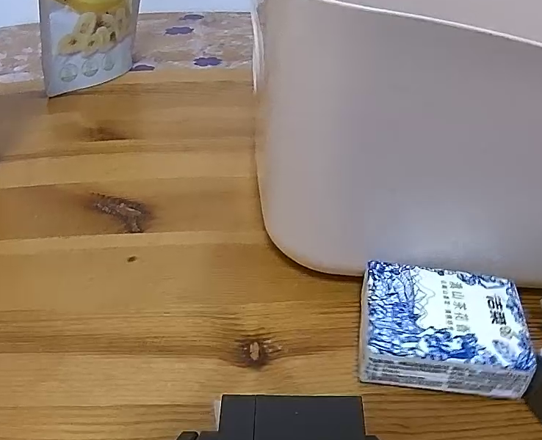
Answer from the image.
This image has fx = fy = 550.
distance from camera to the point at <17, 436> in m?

About 0.159 m

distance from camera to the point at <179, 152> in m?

About 0.318 m

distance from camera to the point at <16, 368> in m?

About 0.182 m

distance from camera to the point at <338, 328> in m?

About 0.211 m

